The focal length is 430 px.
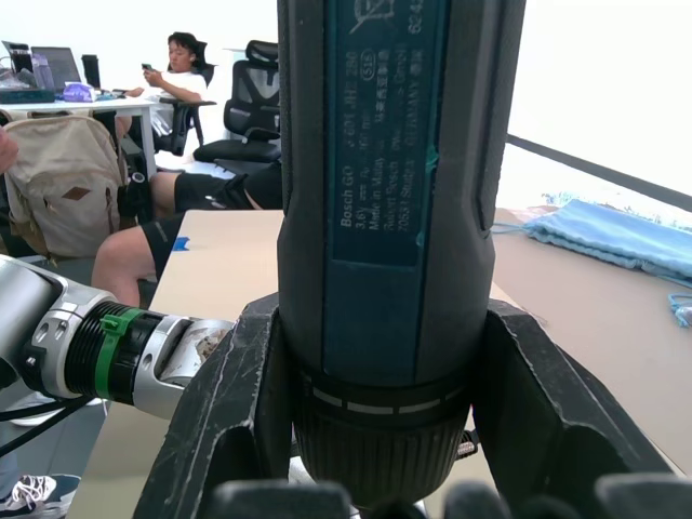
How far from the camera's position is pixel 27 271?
0.246 m

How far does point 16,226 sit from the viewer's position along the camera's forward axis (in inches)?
45.78

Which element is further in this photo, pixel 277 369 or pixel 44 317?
pixel 44 317

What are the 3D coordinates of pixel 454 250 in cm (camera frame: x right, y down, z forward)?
(1.6, -0.1, 6.2)

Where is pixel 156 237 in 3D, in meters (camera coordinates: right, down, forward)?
(-0.508, -0.047, 1.136)

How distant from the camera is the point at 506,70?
59 mm

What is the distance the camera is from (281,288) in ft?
0.242

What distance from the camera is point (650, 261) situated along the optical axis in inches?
21.68

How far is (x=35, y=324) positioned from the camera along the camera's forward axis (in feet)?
0.788

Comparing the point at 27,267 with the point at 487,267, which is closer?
the point at 487,267

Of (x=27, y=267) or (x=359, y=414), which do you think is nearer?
(x=359, y=414)

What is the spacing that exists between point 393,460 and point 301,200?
0.163 feet

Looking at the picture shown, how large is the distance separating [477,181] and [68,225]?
135.2 cm

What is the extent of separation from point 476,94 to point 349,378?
0.047 metres

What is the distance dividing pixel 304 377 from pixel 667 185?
997 millimetres

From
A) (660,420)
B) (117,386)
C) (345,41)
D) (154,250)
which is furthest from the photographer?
(154,250)

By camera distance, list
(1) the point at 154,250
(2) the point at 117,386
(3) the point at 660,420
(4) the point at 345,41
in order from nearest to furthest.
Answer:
(4) the point at 345,41
(2) the point at 117,386
(3) the point at 660,420
(1) the point at 154,250

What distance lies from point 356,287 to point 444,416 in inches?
1.22

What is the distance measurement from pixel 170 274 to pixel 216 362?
45.7 cm

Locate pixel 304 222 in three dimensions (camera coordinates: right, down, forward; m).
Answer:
(-0.006, -0.005, 0.065)

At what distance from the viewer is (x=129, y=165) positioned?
1.322 m

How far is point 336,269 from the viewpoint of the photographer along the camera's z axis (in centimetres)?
6.4

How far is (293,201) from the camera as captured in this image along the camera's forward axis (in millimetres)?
65
